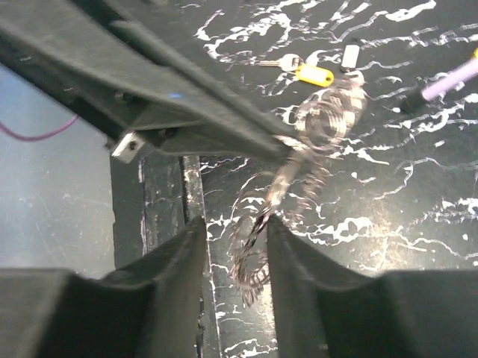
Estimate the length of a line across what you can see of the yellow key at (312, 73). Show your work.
True span ~ 4.9 cm
Opposite edges: (297, 69), (332, 80)
Apparent span = sqrt((332 - 297)**2 + (80 - 69)**2) = 37 px
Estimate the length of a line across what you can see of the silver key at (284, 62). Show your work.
True span ~ 5.9 cm
Opposite edges: (258, 62), (302, 62)
Apparent span = 302 - 258 = 44 px
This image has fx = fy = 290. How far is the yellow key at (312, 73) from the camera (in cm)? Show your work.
Distance = focal length * true span / apparent span = 290 * 4.9 / 37 = 38.4 cm
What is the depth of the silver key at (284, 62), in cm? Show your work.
Distance = focal length * true span / apparent span = 290 * 5.9 / 44 = 38.9 cm
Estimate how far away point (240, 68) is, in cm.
41.5
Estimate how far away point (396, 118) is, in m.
0.339
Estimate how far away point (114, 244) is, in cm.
43.4
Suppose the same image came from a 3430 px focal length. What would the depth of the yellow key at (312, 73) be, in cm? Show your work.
Distance = focal length * true span / apparent span = 3430 * 4.9 / 37 = 454.2 cm
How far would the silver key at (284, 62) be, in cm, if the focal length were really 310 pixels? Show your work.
Distance = focal length * true span / apparent span = 310 * 5.9 / 44 = 41.6 cm
